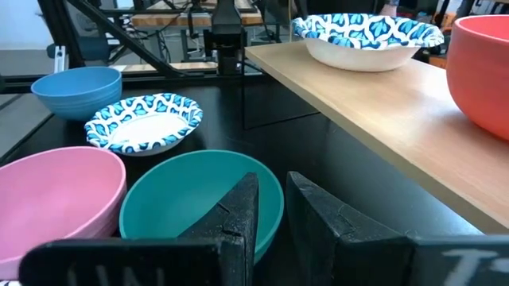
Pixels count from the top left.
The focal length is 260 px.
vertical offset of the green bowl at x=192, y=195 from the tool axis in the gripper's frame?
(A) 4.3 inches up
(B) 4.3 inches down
(B) 4.3 inches down
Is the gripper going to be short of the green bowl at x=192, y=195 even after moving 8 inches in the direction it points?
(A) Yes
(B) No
(B) No
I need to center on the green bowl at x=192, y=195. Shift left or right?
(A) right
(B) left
(B) left
